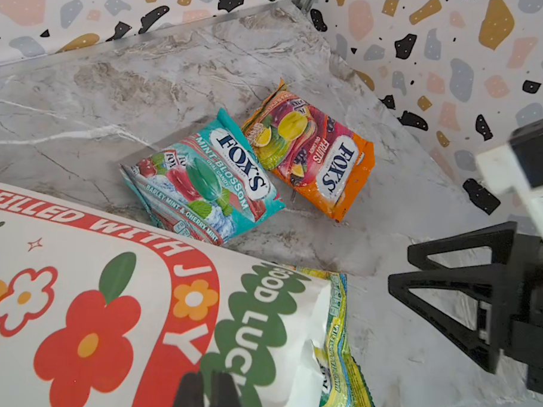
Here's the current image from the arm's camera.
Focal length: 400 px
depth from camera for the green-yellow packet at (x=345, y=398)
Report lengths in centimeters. approx. 36.3 cm
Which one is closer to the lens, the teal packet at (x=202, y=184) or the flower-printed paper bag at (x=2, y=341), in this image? the flower-printed paper bag
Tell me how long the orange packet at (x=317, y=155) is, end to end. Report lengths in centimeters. approx. 16.1 cm
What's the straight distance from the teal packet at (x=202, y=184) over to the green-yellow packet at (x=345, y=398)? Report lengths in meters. approx. 0.230 m
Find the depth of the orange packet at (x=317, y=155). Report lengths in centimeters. approx. 50.1 cm
